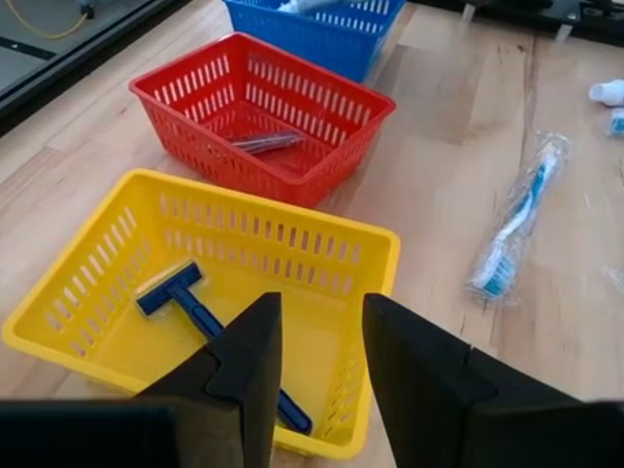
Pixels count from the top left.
Which has more distance from the camera: the silver tube @ (x=268, y=141) or the yellow basket @ (x=201, y=311)?

silver tube

What's the distance from my viewpoint to the point at (x=45, y=106) (inches)? Just the number.

14.5

I'm trying to figure out if the point at (x=418, y=95) or the point at (x=340, y=352) is closer to the camera. Which?

point at (x=340, y=352)

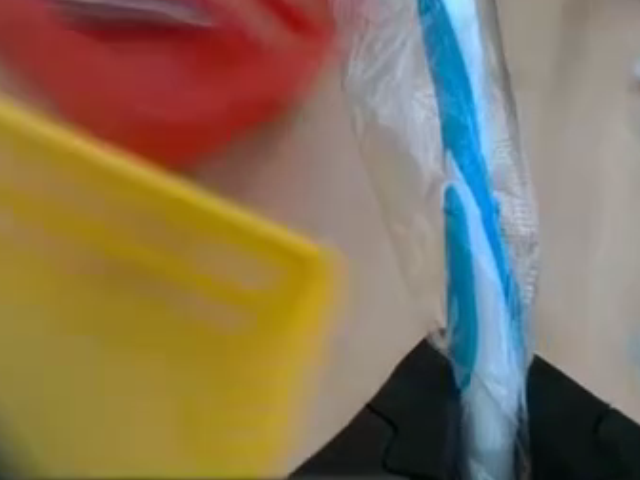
Which has more distance from the camera: the point at (x=355, y=286) or the small yellow plastic basket @ (x=86, y=347)?

point at (x=355, y=286)

What's the distance from my viewpoint to the red plastic basket @ (x=162, y=23) (inches)? Just the number.

10.7

I'm trying to figure out if the point at (x=10, y=463) or the point at (x=355, y=200) is closer to the camera. Which?

point at (x=10, y=463)

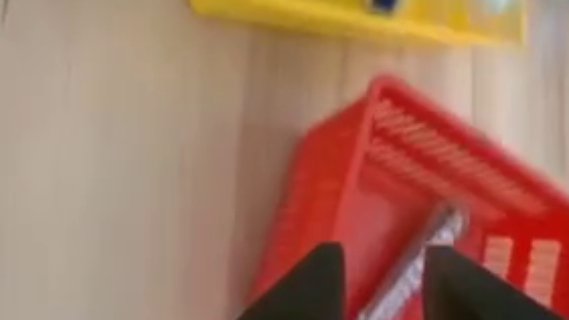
Which has more distance from the camera: the point at (x=322, y=13) or the point at (x=381, y=316)?

point at (x=381, y=316)

What's the distance from my viewpoint to the point at (x=128, y=61) (inches)? Just the number.

9.5

